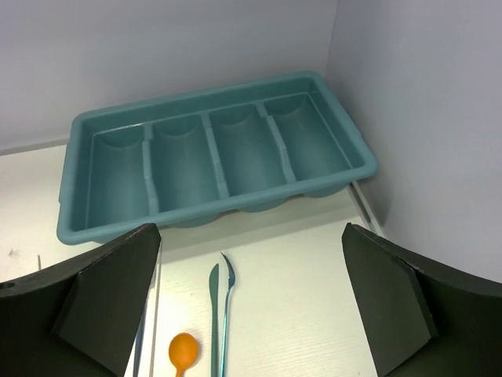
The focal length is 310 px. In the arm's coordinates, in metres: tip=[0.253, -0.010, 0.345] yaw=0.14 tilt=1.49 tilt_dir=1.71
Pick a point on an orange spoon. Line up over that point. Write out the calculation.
Orange spoon: pixel (183, 347)
Going straight down, the gripper lands at: (258, 349)
Gap right in the picture ≈ -0.104 m
Gap up in the picture ≈ 0.002 m
Picture right, in the arm's axes = (cos(yaw), sin(yaw)) = (cos(0.14), sin(0.14)) = (0.990, 0.140)
Picture up, in the arm's axes = (-sin(yaw), cos(yaw)) = (-0.140, 0.990)
Move = gap right · picture right + gap up · picture up = -0.104 · (0.990, 0.140) + 0.002 · (-0.140, 0.990) = (-0.103, -0.013) m
Target = tip + move = (0.253, -0.010) + (-0.103, -0.013) = (0.150, -0.023) m
Distance to move = √((-0.103)² + (-0.013)²) = 0.104 m
Lined up to begin with (within 0.02 m)? 0.104 ≥ 0.02, so no
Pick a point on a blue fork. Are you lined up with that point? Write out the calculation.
Blue fork: pixel (229, 265)
Going straight down, the gripper lands at: (258, 349)
Gap right in the picture ≈ -0.045 m
Gap up in the picture ≈ 0.124 m
Picture right, in the arm's axes = (cos(yaw), sin(yaw)) = (cos(0.14), sin(0.14)) = (0.990, 0.140)
Picture up, in the arm's axes = (-sin(yaw), cos(yaw)) = (-0.140, 0.990)
Move = gap right · picture right + gap up · picture up = -0.045 · (0.990, 0.140) + 0.124 · (-0.140, 0.990) = (-0.062, 0.116) m
Target = tip + move = (0.253, -0.010) + (-0.062, 0.116) = (0.191, 0.106) m
Distance to move = √((-0.062)² + 0.116²) = 0.132 m
Lined up (within 0.02 m)? 0.132 ≥ 0.02, so no
